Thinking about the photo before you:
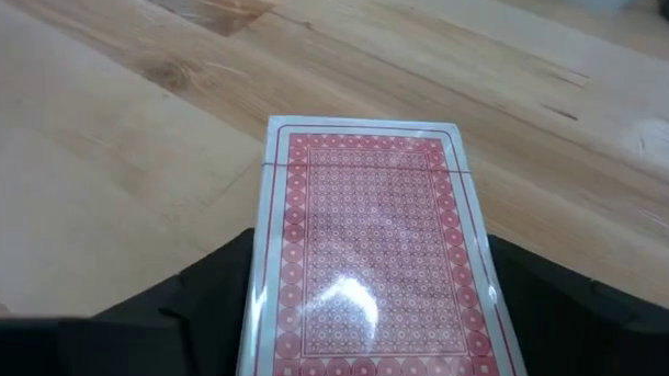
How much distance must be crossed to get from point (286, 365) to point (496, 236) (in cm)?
6.6

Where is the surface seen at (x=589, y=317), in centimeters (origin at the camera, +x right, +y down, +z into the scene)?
(4.6, 2.3, 6.3)

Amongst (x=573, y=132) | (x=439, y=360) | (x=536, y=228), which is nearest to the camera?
(x=439, y=360)

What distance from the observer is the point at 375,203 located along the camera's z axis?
9.4 cm

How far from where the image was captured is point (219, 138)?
0.108 metres

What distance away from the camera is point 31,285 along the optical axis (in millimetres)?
82

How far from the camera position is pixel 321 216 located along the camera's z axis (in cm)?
9.1

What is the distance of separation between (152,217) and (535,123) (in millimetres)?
128

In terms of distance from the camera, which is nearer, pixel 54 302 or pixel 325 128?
pixel 54 302

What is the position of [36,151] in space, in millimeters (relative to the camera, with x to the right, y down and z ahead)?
(-82, -10, 99)

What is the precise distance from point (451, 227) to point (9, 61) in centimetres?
14.5

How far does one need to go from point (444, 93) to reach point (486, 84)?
0.019 metres

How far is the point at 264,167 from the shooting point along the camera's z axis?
0.098 m

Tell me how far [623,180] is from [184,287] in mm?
136

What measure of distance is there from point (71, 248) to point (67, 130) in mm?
38

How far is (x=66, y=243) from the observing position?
0.087m

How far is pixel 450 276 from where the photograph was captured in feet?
0.281

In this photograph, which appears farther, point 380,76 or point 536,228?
point 380,76

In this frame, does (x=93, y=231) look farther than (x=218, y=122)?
No

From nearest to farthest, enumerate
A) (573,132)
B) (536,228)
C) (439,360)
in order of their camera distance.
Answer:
1. (439,360)
2. (536,228)
3. (573,132)

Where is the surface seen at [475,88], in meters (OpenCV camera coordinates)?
(0.054, -0.038, 0.135)

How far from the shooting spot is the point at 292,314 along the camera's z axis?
77 mm

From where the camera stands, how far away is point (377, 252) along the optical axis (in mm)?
87
